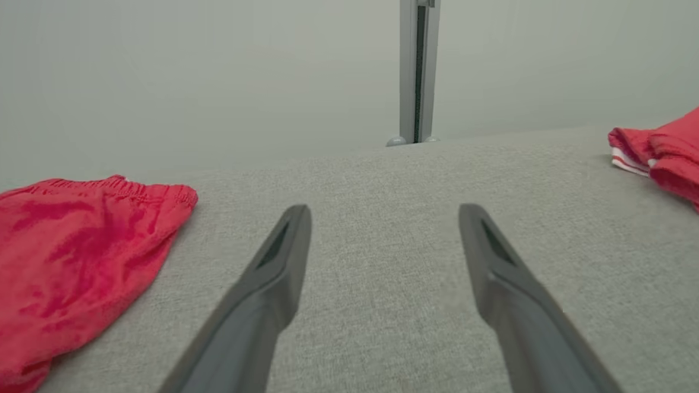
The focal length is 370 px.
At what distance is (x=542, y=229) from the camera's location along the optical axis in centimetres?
23.4

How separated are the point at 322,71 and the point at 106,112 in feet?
1.162

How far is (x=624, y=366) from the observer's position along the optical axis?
0.151 metres

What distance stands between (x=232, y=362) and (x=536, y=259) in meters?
0.194

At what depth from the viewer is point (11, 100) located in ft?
2.009

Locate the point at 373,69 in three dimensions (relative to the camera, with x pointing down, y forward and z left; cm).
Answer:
(-22.2, 64.8, -4.2)

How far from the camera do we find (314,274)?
22.0cm

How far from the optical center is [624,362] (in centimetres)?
15.2

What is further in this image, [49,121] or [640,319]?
[49,121]

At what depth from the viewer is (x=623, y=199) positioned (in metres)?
0.255

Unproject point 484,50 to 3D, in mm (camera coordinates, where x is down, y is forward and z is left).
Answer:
(-261, 637, -240)

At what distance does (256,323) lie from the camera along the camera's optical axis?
0.072m

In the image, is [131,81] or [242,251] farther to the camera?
[131,81]

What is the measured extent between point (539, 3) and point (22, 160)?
91.6 cm

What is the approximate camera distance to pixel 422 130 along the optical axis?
71.9cm

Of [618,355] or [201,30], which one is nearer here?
[618,355]

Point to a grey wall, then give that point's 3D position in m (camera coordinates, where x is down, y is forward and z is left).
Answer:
(135, 13), at (-0.270, 0.569, 0.314)

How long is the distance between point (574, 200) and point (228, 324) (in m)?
0.269

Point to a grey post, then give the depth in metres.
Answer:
[418, 20], 0.625 metres
